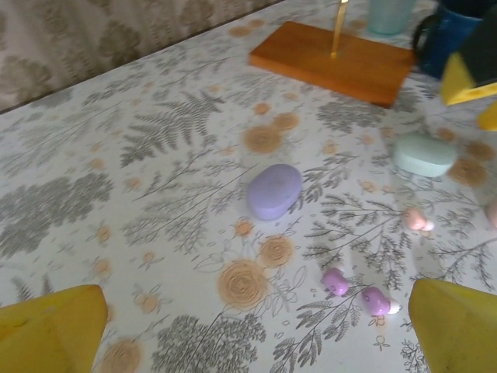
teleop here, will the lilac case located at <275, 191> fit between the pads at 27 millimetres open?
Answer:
Nope
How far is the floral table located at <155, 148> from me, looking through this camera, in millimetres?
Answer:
Its depth is about 359 millimetres.
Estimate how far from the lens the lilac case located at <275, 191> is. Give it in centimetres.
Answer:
Depth: 27.9 centimetres.
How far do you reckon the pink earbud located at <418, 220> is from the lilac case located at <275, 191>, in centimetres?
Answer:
It's about 13.1 centimetres.
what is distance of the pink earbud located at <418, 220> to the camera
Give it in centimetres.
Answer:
I'd estimate 27.0 centimetres.
